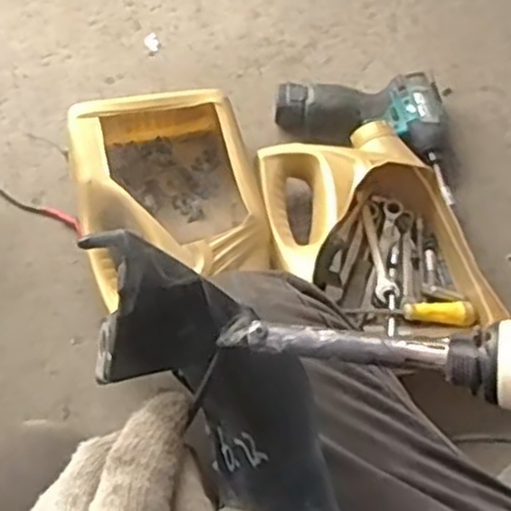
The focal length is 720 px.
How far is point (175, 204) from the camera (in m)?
0.812
